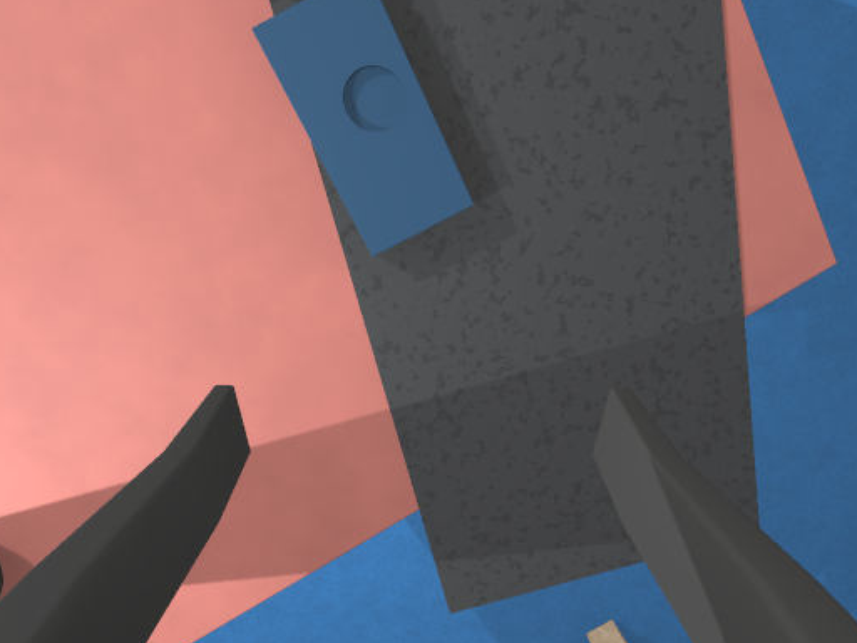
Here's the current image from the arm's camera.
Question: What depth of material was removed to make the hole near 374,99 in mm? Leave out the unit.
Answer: 4

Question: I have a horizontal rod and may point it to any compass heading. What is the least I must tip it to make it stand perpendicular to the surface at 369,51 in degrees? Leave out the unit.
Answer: 90

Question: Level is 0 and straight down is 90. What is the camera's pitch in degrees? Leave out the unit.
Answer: 75

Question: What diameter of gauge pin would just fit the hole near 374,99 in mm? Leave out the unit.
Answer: 33

